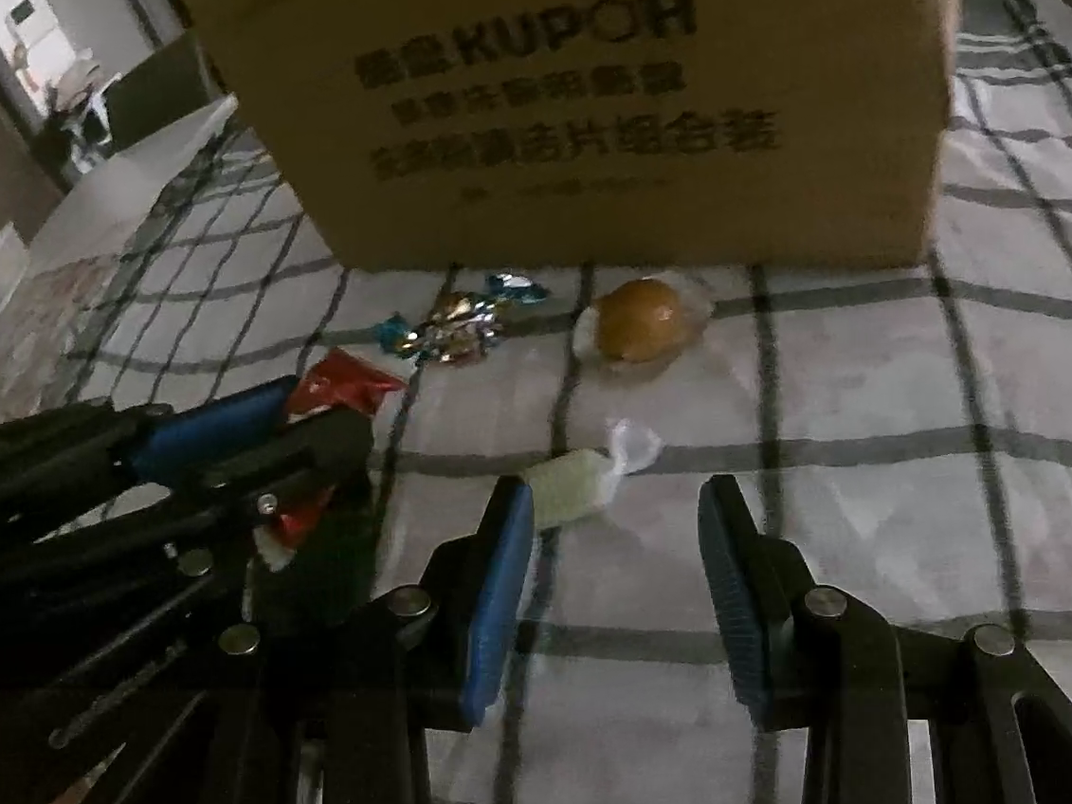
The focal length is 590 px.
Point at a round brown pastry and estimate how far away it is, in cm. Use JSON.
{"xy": [641, 319], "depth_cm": 17.0}
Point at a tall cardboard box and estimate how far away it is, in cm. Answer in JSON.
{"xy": [635, 11], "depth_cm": 12.2}
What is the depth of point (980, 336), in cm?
15.1
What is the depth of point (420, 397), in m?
0.189
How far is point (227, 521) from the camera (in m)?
0.091
